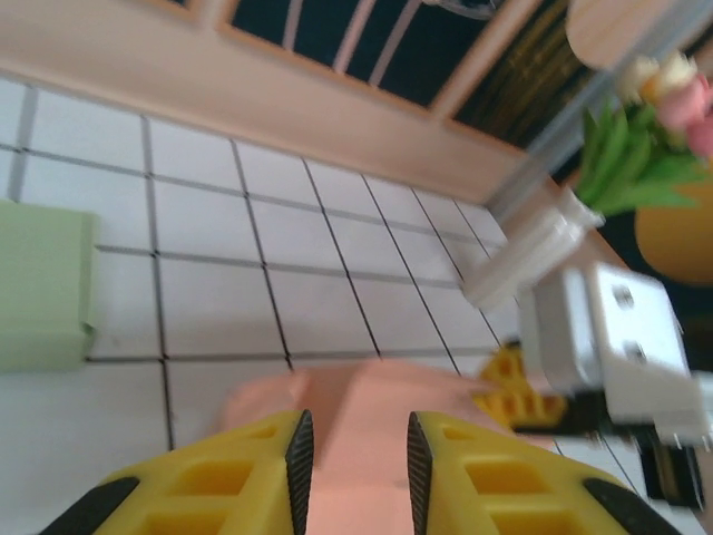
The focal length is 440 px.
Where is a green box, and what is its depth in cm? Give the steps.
Position in the image: (48, 253)
Edge pixels: (49, 208), (49, 369)
Apparent size = 369 − 208 = 161 px
True size ≈ 10.7 cm
Distance = focal length × true size / apparent size = 440 × 10.7 / 161 = 29.2 cm
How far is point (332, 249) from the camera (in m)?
0.50
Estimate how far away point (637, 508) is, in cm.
5.7
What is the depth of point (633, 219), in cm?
67.5
